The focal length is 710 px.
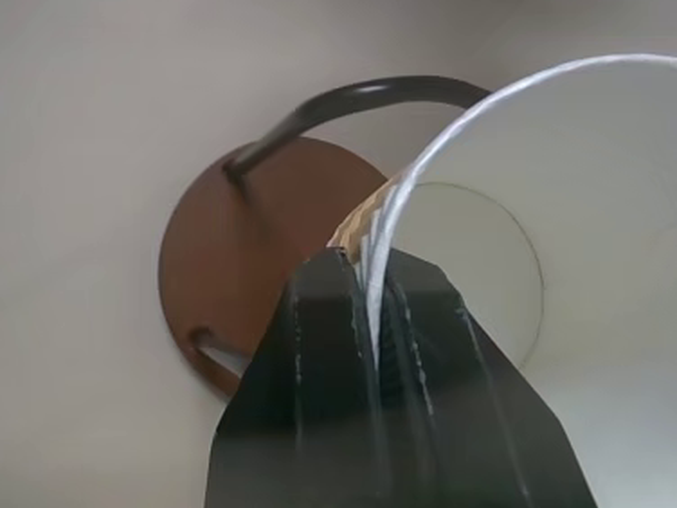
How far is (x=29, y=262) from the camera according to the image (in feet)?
0.824

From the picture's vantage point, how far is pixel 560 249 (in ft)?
0.499

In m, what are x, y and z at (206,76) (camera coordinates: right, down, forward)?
(-0.052, -0.070, 0.275)

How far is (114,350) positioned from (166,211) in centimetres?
5.5

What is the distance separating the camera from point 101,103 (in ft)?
0.860

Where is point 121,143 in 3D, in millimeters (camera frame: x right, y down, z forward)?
(-83, -42, 263)

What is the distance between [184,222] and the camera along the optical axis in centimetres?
26.4

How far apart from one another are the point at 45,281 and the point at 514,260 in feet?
0.560

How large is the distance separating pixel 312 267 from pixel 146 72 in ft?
0.691

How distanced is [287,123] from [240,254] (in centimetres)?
9.8

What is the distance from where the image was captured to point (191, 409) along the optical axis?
26.6cm

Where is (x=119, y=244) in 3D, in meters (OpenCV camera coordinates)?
(-0.082, -0.004, 0.261)

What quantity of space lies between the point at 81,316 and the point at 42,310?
0.56 inches

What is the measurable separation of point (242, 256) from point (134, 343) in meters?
0.051

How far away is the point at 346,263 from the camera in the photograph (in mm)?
86

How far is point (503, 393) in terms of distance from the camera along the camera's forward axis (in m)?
0.067

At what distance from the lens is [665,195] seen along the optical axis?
0.111 meters

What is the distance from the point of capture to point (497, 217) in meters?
0.161
